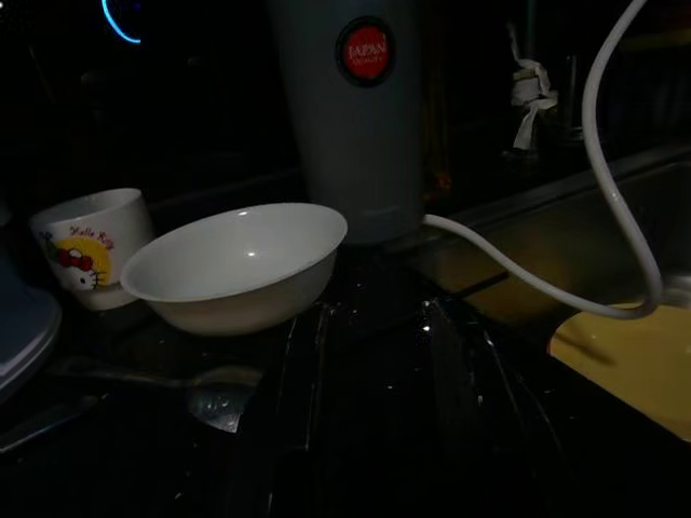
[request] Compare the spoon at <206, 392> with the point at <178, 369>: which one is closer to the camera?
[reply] the spoon at <206, 392>
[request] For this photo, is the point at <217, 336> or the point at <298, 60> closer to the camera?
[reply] the point at <217, 336>
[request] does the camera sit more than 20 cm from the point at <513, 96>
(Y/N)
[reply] Y
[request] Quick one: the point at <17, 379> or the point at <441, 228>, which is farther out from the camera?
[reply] the point at <441, 228>
